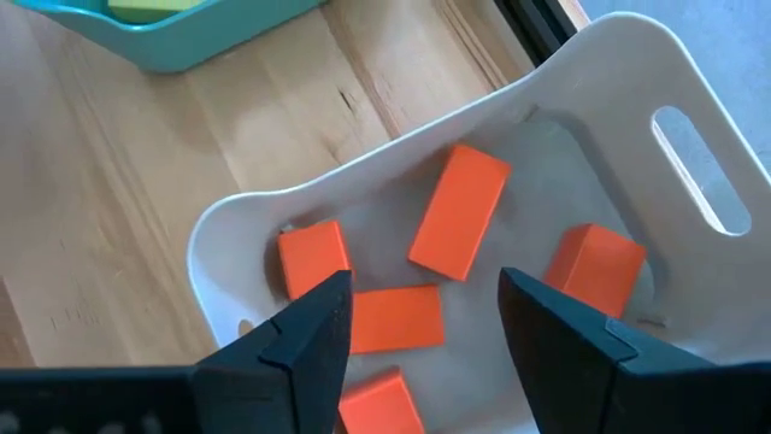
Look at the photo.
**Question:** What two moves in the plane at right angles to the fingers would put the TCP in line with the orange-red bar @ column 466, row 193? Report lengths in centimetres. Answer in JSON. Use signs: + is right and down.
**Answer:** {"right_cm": 2.4, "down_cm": -0.2}

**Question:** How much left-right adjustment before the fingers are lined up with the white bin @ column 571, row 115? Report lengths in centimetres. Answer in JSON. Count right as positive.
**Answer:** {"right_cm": 8.6}

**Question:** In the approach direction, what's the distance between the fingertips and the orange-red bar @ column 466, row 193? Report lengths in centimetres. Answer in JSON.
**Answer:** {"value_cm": 8.1}

